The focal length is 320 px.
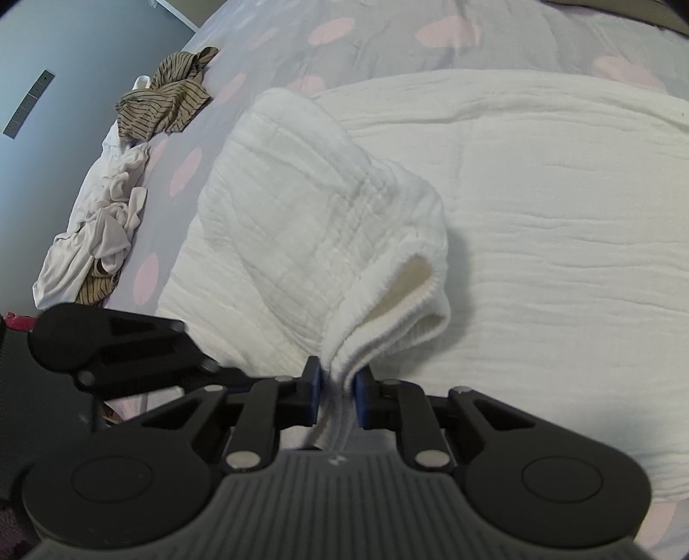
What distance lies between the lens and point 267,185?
0.544 ft

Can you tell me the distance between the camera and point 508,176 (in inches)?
6.37

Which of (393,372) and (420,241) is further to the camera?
(393,372)

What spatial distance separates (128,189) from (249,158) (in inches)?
16.77

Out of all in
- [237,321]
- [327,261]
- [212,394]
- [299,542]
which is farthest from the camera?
[237,321]

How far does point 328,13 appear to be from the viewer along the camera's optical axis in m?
0.366

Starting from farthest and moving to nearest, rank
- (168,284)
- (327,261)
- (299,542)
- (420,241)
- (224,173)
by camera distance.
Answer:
(168,284) > (224,173) > (327,261) > (420,241) > (299,542)

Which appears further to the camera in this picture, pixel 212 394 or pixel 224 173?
pixel 224 173

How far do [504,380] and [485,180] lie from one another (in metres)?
0.113

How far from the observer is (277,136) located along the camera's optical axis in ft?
0.532

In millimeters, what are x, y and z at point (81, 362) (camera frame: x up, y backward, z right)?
(-34, -108, -116)

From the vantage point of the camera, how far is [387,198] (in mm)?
130

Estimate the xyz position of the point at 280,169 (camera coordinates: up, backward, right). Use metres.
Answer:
(0.062, -0.161, -0.031)

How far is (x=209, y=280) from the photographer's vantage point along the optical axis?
0.263 m

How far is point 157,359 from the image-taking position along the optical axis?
130 mm

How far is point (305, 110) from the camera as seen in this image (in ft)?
0.508

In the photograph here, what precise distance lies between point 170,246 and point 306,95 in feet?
0.743

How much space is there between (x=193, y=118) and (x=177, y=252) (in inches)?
10.75

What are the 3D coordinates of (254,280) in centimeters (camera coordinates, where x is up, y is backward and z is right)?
(0.3, -16.8, -4.5)

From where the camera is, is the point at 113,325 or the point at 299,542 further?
the point at 113,325

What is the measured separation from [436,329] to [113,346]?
0.147 m

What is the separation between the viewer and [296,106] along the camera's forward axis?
0.158 meters

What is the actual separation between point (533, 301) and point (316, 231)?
0.112 metres
